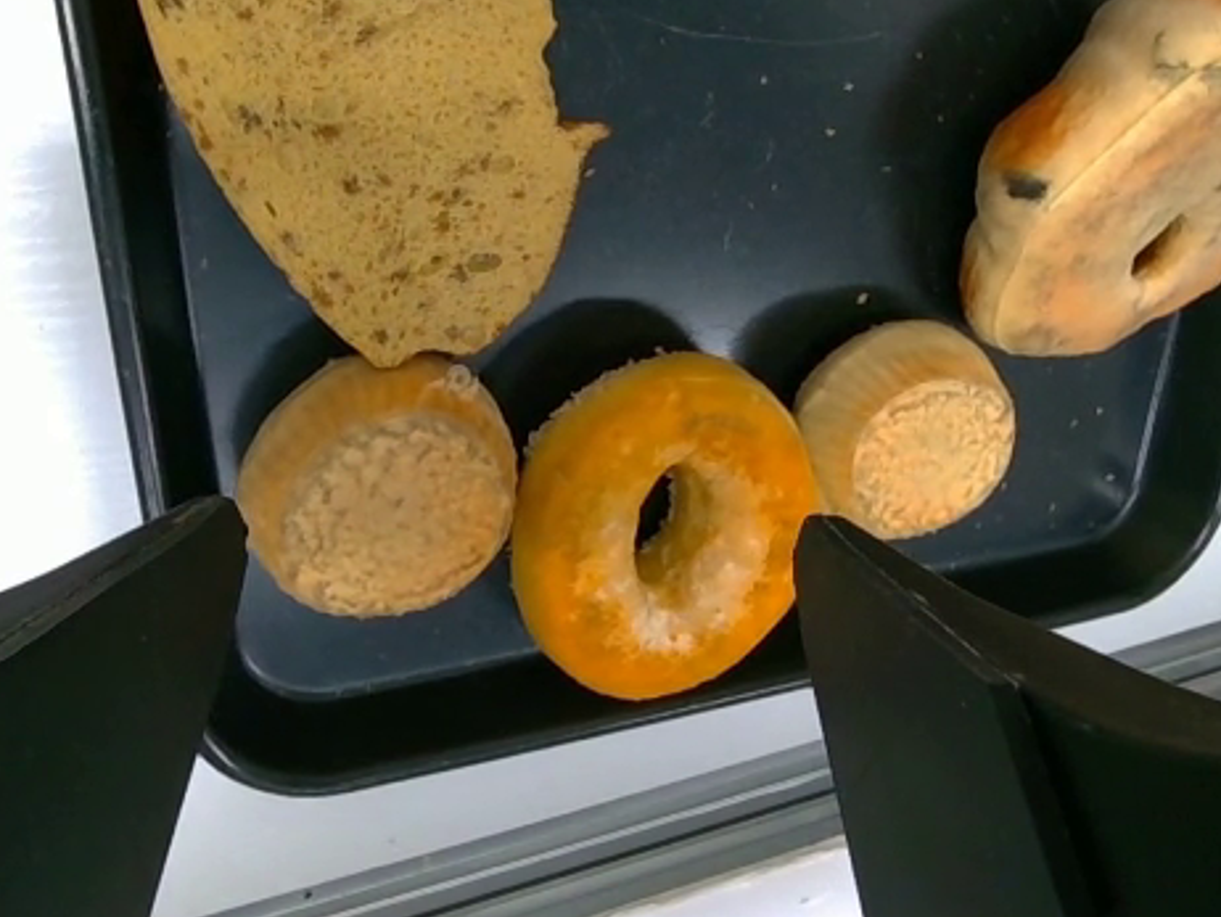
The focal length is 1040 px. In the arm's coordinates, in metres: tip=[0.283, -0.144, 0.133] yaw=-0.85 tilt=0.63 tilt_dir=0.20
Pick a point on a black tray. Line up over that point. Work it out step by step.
Black tray: at (765, 109)
Where the gripper would land: (383, 345)
Error right in the image ≈ 0.107 m
Error up in the image ≈ 0.049 m
Image right, in the arm's axes = (cos(yaw), sin(yaw)) = (cos(-0.85), sin(-0.85)) = (0.660, -0.751)
Image up, in the arm's axes = (-sin(yaw), cos(yaw)) = (0.751, 0.660)
Move = error right · image right + error up · image up = 0.107 · (0.660, -0.751) + 0.049 · (0.751, 0.660) = (0.107, -0.048) m
New position = tip + move = (0.283, -0.144) + (0.107, -0.048) = (0.390, -0.192) m
Length of the move = √(0.107² + (-0.048)²) = 0.117 m
Lined up already (within 0.02 m)? 0.117 ≥ 0.02, so no
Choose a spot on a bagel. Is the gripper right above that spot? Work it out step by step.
Bagel: at (1148, 165)
Where the gripper would land: (383, 345)
Error right in the image ≈ 0.188 m
Error up in the image ≈ 0.037 m
Image right, in the arm's axes = (cos(yaw), sin(yaw)) = (cos(-0.85), sin(-0.85)) = (0.660, -0.751)
Image up, in the arm's axes = (-sin(yaw), cos(yaw)) = (0.751, 0.660)
Move = error right · image right + error up · image up = 0.188 · (0.660, -0.751) + 0.037 · (0.751, 0.660) = (0.152, -0.117) m
New position = tip + move = (0.283, -0.144) + (0.152, -0.117) = (0.435, -0.261) m
Length of the move = √(0.152² + (-0.117)²) = 0.192 m
Lined up (within 0.02 m)? 0.192 ≥ 0.02, so no
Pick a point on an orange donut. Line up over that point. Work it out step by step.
Orange donut: at (662, 521)
Where the gripper would land: (383, 345)
Error right in the image ≈ 0.080 m
Error up in the image ≈ -0.065 m
Image right, in the arm's axes = (cos(yaw), sin(yaw)) = (cos(-0.85), sin(-0.85)) = (0.660, -0.751)
Image up, in the arm's axes = (-sin(yaw), cos(yaw)) = (0.751, 0.660)
Move = error right · image right + error up · image up = 0.080 · (0.660, -0.751) + (-0.065) · (0.751, 0.660) = (0.004, -0.103) m
New position = tip + move = (0.283, -0.144) + (0.004, -0.103) = (0.287, -0.247) m
Length of the move = √(0.004² + (-0.103)²) = 0.103 m
Lined up already (within 0.02 m)? 0.103 ≥ 0.02, so no
